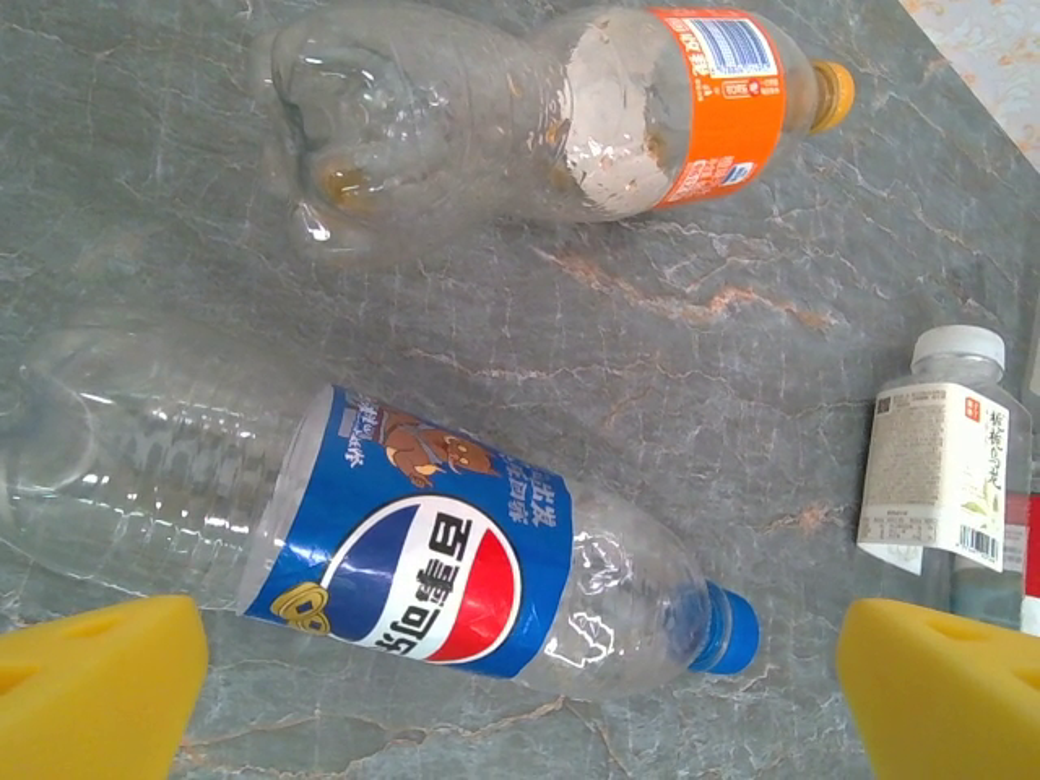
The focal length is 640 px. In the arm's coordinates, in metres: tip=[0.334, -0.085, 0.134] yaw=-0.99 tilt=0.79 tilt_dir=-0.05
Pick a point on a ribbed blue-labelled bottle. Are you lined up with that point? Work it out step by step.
Ribbed blue-labelled bottle: at (407, 553)
Going straight down, the gripper lands at: (375, 575)
Offset right in the image: about 0.007 m
Offset up in the image: about 0.006 m
Image right, in the arm's axes = (cos(yaw), sin(yaw)) = (cos(-0.99), sin(-0.99)) = (0.549, -0.836)
Image up, in the arm's axes = (-sin(yaw), cos(yaw)) = (0.836, 0.549)
Move = offset right * image right + offset up * image up = 0.007 * (0.549, -0.836) + 0.006 * (0.836, 0.549) = (0.009, -0.003) m
Target = tip + move = (0.334, -0.085) + (0.009, -0.003) = (0.343, -0.088) m
Distance to move = sqrt(0.009^2 + (-0.003)^2) = 0.009 m
Lined up (within 0.02 m)? 0.009 < 0.02, so yes
